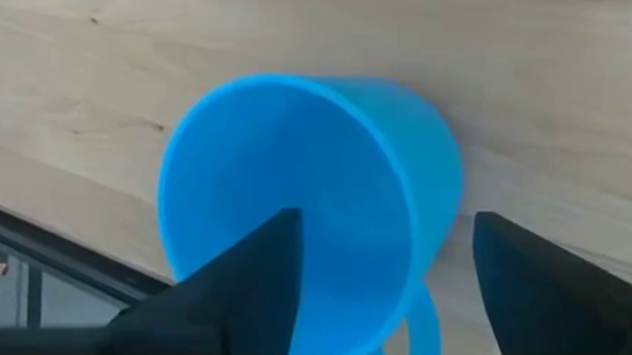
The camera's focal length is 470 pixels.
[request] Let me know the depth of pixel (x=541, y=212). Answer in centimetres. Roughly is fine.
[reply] 19 cm
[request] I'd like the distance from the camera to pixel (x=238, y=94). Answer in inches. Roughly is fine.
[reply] 6 in
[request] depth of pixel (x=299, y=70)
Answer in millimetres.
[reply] 225 mm
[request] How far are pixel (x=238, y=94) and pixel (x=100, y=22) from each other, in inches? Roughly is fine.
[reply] 7 in
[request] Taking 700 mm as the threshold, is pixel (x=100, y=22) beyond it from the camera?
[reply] No
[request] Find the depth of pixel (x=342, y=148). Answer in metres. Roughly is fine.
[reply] 0.20 m
